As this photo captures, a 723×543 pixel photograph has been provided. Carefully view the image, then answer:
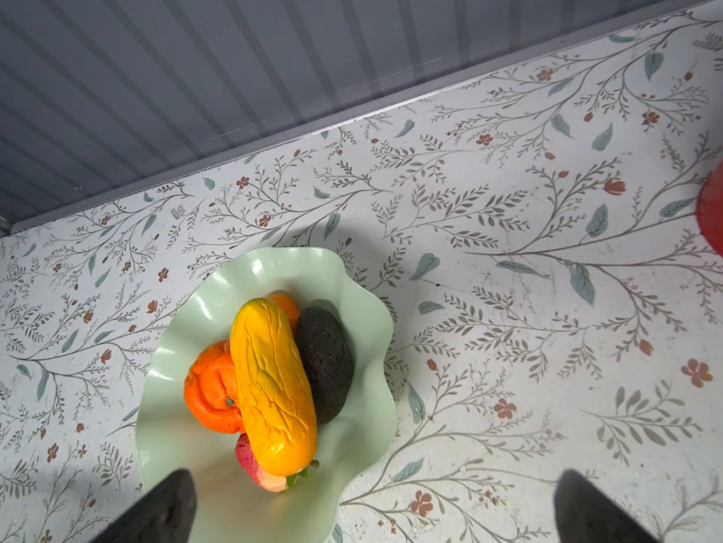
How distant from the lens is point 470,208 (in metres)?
0.35

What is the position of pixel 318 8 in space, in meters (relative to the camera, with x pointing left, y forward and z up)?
(0.045, 0.394, 0.259)

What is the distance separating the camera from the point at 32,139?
21.05 inches

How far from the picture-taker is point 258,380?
25.5 centimetres

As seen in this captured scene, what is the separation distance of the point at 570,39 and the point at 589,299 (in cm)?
28.9

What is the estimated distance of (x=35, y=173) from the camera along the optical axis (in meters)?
0.59

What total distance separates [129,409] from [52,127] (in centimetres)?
38.2

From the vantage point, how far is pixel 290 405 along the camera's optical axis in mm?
244

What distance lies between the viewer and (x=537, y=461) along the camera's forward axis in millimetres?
247

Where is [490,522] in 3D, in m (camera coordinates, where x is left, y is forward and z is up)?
(-0.090, 0.242, -0.163)

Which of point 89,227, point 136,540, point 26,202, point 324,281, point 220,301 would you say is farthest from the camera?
point 26,202

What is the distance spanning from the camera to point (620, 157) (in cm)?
31.3

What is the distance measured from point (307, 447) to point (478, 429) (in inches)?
5.06

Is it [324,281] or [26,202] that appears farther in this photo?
[26,202]

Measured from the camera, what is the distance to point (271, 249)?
1.093ft

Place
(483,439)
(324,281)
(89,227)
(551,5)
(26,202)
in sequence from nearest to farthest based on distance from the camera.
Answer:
(483,439) < (324,281) < (551,5) < (89,227) < (26,202)

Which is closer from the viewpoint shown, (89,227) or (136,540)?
(136,540)

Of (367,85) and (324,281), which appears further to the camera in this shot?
(367,85)

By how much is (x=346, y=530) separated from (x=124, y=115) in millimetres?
536

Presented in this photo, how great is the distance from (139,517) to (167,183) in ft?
1.77

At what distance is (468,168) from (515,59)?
15.4cm

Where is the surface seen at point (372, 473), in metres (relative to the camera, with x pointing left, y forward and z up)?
(-0.009, 0.284, -0.150)

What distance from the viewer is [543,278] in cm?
29.6
